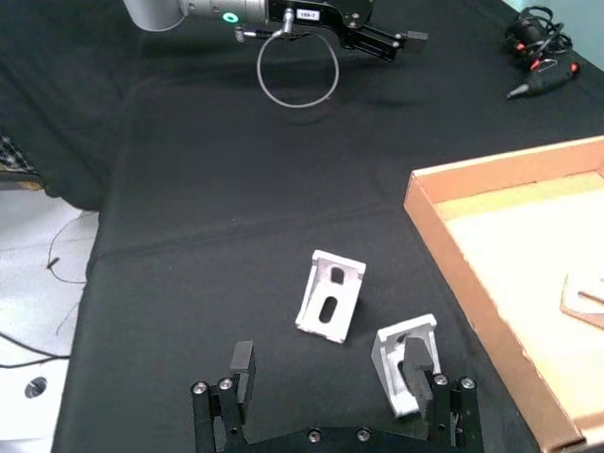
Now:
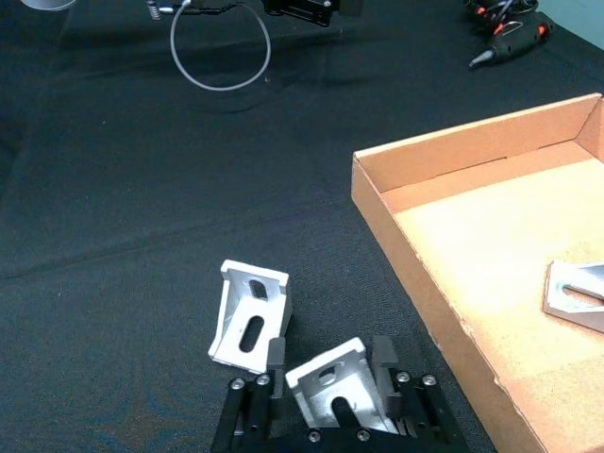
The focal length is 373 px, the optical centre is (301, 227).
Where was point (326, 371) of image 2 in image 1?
[404, 333]
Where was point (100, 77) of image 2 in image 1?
[181, 84]
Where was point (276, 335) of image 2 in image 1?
[351, 311]
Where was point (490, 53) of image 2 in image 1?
[526, 87]
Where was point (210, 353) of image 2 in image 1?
[297, 322]
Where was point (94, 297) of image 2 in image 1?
[198, 272]
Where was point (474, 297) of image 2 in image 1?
[504, 295]
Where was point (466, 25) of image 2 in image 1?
[505, 56]
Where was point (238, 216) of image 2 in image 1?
[310, 215]
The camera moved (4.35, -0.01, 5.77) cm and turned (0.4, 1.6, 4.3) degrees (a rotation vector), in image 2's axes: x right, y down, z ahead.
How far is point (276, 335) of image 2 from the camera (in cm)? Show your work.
Match in image 1: (351, 311)
Lens distortion: small
With the camera's turn undone = (351, 311) rotated by (-0.4, -1.6, -4.3) degrees = (347, 310)
Disparity in x = 347 - 276 = 71 px
Pixels from centre = 347 - 301 = 46 px
Depth = (focal length * move right - pixels from centre * move ahead) / disparity = (373 * 4.35 - 46 * 5.77) / 71 = (1622.55 - 265.42) / 71 = 1357.13 / 71 = 19.1 cm
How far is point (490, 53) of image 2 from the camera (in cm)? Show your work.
Match in image 1: (526, 87)
Lens distortion: small
With the camera's turn undone = (526, 87) rotated by (-0.4, -1.6, -4.3) degrees = (501, 76)
Disparity in y = 76 - 53 = 23 px
Pixels from centre = 76 - 227 = -151 px
Depth = (focal length * move down - pixels from centre * move ahead) / disparity = (373 * (-0.01) - (-151) * 5.77) / 23 = (-3.73 - (-871.27)) / 23 = 867.54 / 23 = 37.7 cm
